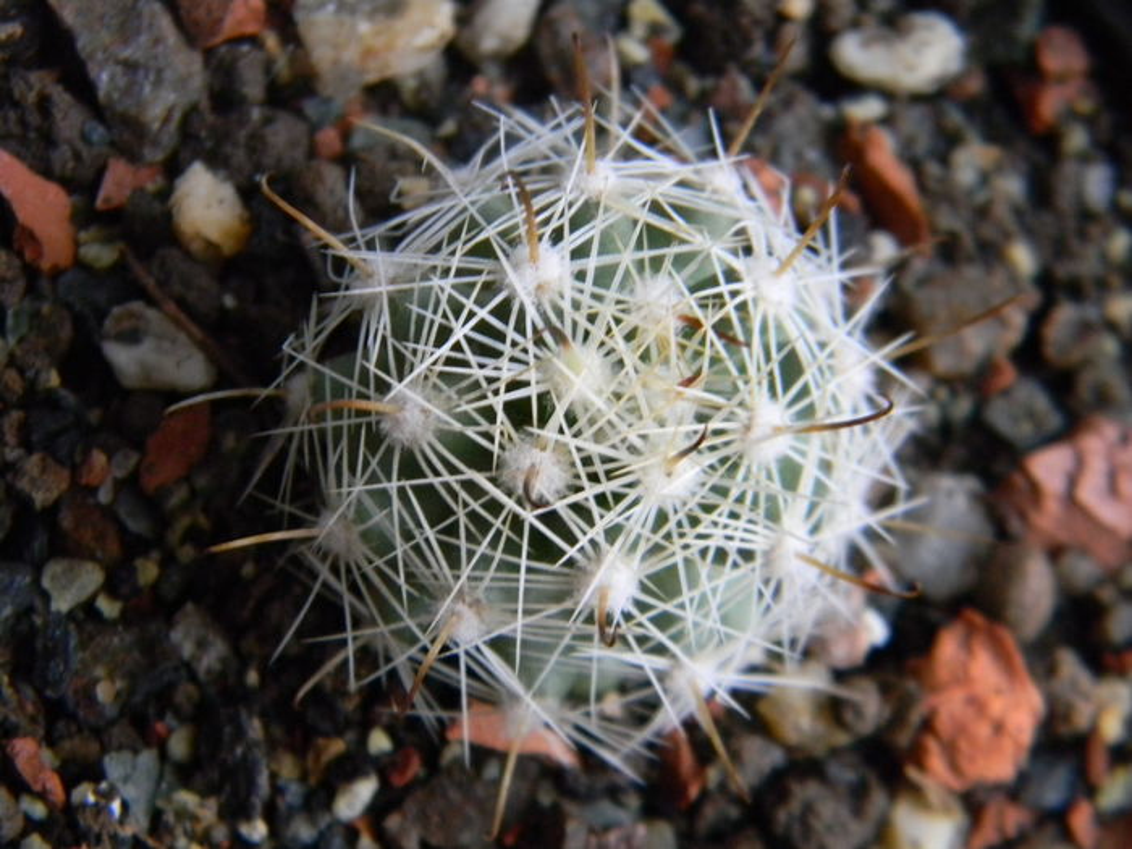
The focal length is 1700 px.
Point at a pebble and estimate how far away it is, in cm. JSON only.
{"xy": [951, 540], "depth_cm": 7.3}
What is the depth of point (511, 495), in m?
0.056
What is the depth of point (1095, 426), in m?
0.076
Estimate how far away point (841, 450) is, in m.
0.061
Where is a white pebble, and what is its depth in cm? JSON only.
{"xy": [903, 54], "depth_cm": 7.7}
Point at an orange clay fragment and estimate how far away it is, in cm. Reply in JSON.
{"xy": [975, 705], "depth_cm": 7.0}
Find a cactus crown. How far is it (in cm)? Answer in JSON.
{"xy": [586, 432], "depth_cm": 5.5}
